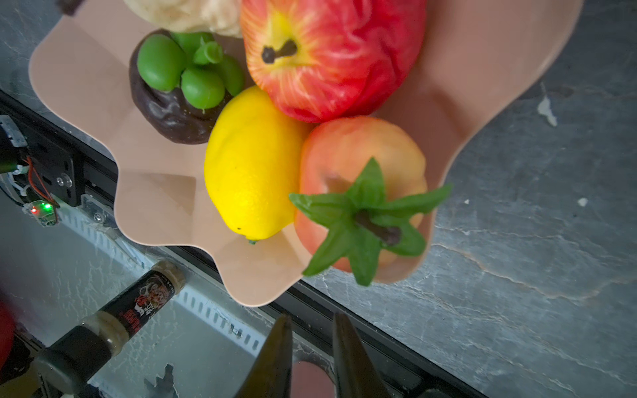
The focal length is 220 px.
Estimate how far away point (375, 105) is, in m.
0.09
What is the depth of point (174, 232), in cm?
15.9
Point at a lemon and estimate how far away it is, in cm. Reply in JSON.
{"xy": [251, 165], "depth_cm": 10.5}
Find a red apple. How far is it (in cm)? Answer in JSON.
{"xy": [331, 58], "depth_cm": 7.0}
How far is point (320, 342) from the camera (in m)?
0.23
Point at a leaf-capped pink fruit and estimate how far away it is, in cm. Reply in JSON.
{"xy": [344, 165], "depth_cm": 6.8}
